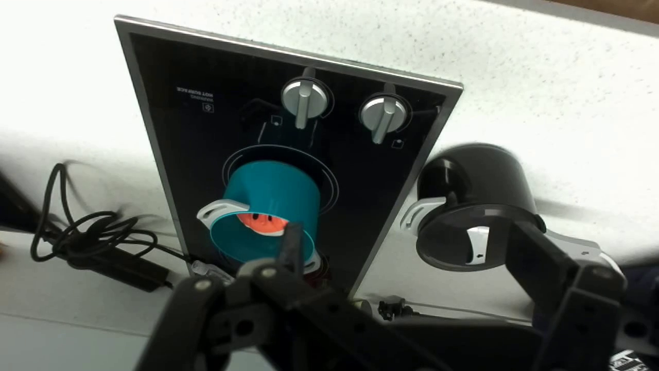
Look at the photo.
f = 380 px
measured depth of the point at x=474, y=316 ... 71.7 cm
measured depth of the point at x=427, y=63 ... 32.1 cm
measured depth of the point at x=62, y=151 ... 46.1 cm
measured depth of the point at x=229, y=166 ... 44.9 cm
